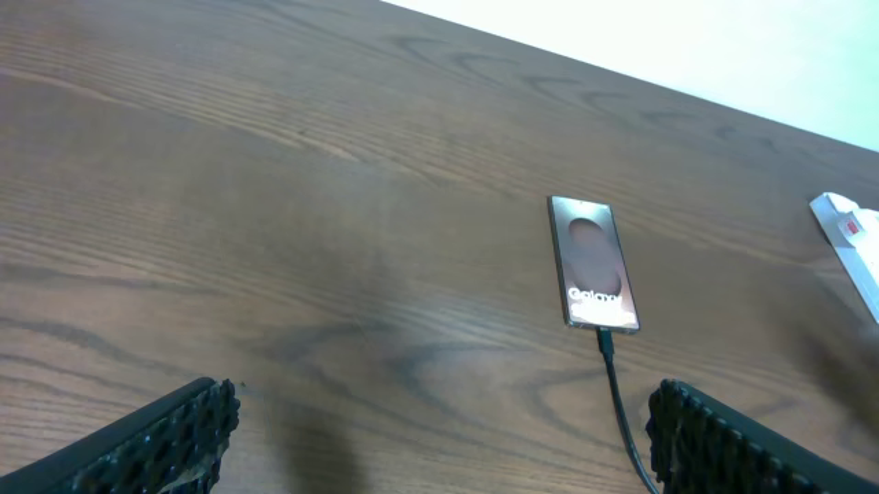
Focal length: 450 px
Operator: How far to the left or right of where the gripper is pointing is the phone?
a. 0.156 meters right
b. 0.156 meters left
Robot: a. 0.156 meters right
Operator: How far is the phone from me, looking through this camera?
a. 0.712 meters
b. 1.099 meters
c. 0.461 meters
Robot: c. 0.461 meters
